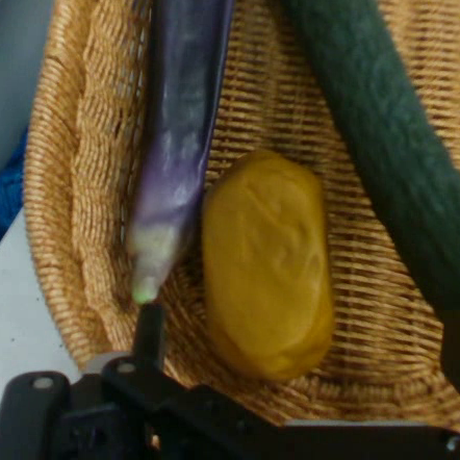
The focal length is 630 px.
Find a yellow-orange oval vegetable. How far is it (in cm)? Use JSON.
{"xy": [267, 274], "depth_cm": 24.4}
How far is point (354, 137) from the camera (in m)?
0.255
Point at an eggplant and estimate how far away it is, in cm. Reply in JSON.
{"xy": [179, 117], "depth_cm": 27.8}
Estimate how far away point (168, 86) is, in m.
0.281
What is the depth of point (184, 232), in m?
0.272
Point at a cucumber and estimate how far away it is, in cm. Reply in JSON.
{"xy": [392, 137], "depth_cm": 24.0}
